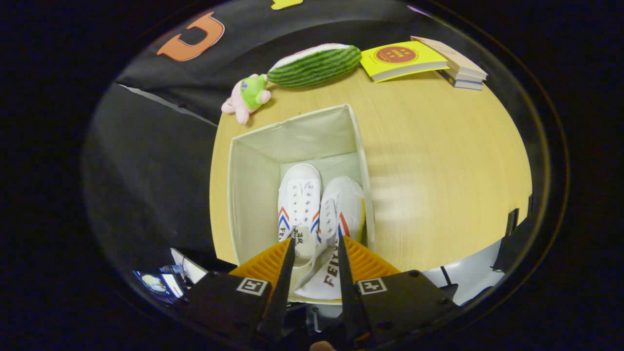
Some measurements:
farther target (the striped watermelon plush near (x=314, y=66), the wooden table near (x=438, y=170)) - The striped watermelon plush.
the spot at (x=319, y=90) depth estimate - 37 centimeters.
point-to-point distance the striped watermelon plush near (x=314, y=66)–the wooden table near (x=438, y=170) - 41 centimeters.
